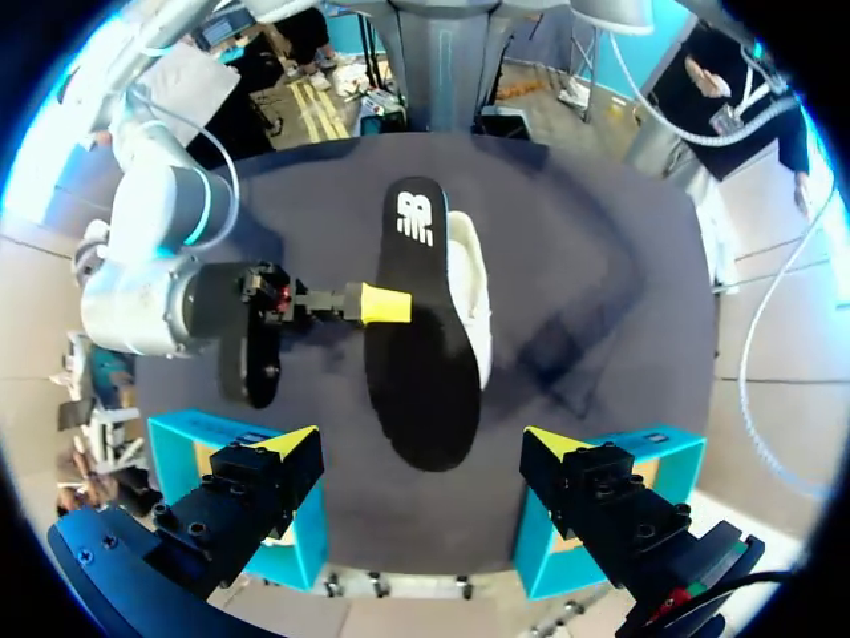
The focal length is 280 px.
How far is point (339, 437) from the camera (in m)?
0.471
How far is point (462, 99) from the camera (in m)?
0.667
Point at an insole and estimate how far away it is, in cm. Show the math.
Position in the image: (424, 340)
Edges: (365, 335), (459, 318)
Size in the image = √((459 − 365)² + (335 − 318)²) = 96 px
True size ≈ 7.3 cm
Distance from the camera = focal length × true size ÷ size in the image = 280 × 7.3 ÷ 96 = 21.3 cm
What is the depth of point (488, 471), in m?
0.458
